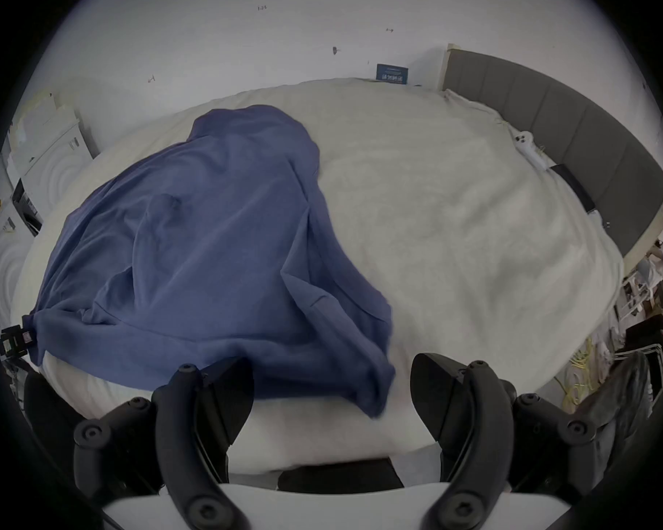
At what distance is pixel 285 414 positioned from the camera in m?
0.10

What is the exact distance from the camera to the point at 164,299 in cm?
16.9

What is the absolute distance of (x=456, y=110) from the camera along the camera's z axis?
450 mm

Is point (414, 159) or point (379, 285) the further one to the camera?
point (414, 159)

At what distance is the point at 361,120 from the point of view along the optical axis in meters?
0.33

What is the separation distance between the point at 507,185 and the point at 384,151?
21.1cm

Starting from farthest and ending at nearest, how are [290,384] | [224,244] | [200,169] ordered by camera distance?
[200,169] > [224,244] > [290,384]

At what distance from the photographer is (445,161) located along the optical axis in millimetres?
255

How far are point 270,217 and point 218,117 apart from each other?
0.955 feet

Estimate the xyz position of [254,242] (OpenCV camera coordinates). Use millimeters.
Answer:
(-83, -24, 213)

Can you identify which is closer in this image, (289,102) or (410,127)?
(410,127)

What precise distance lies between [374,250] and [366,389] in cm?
10.6

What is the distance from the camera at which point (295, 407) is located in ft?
0.37

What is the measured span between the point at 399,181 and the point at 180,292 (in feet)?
0.89

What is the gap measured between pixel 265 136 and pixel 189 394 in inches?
12.85

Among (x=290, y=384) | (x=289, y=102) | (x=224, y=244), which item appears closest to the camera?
(x=290, y=384)

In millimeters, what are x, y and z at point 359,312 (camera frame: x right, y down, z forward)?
(23, 39, 165)

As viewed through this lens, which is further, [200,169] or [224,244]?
[200,169]

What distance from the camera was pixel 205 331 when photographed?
16.2 cm

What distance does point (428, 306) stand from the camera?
0.449 ft

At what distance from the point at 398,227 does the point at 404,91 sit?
2.496ft

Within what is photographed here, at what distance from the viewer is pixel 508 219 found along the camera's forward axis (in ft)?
0.62

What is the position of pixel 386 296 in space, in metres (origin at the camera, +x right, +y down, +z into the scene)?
(0.039, 0.023, 0.142)
